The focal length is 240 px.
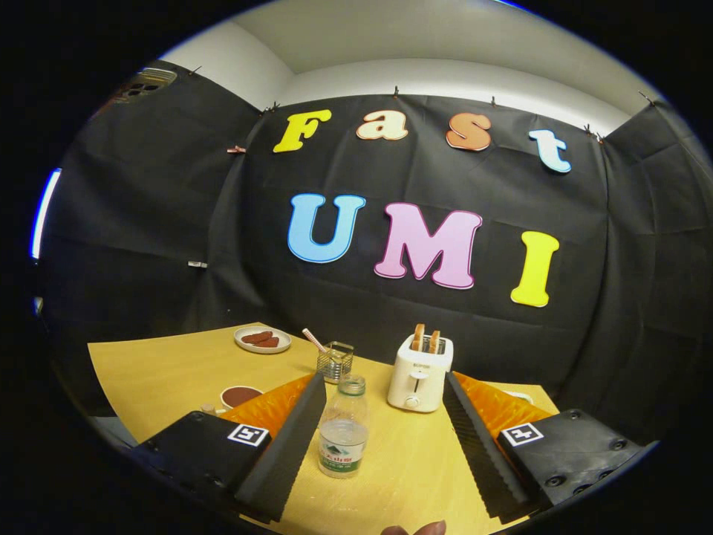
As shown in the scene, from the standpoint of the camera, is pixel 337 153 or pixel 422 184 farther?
pixel 337 153

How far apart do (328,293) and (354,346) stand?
9.88 inches

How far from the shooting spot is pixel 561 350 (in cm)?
62.5

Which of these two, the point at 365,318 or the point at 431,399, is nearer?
the point at 431,399

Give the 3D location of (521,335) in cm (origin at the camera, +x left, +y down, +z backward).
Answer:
(-57.7, 27.6, -68.9)

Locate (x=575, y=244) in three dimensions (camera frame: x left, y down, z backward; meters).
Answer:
(-0.825, -0.114, -0.645)

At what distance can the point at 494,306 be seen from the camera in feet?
2.405

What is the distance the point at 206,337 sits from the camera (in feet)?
2.309

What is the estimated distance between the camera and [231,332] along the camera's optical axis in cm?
81.8

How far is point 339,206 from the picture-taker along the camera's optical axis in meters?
0.947

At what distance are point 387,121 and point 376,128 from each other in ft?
0.222

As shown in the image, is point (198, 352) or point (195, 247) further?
point (195, 247)

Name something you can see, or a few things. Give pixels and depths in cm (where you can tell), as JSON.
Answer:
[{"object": "bottle", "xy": [343, 431], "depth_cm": 22.0}, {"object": "toaster", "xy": [419, 375], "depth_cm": 43.3}, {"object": "table", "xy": [160, 371]}]

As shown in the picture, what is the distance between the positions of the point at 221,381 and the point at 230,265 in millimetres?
767

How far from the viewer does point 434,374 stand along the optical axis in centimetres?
43.5

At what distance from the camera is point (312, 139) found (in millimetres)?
1038

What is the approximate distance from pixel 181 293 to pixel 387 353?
1.026 meters

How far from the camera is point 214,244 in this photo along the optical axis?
3.598 feet
